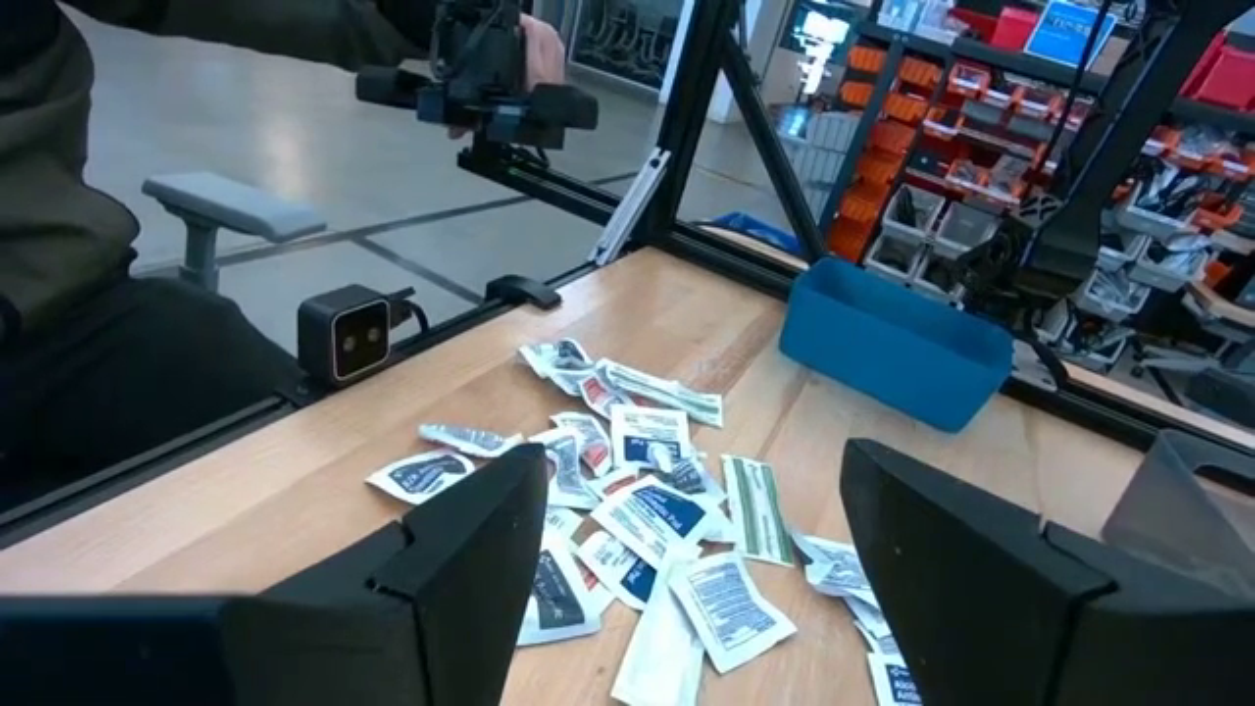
Would the blue bin at (912, 352) have to move leftward in the picture to reach its centre?
yes
To centre the blue bin at (912, 352) in a zoomed-in view, which direction should the image itself be dragged, right or left?
left
If the white packet at (738, 620) were tagged 'large' and the blue bin at (912, 352) tagged 'small', would the tags be wrong?
yes
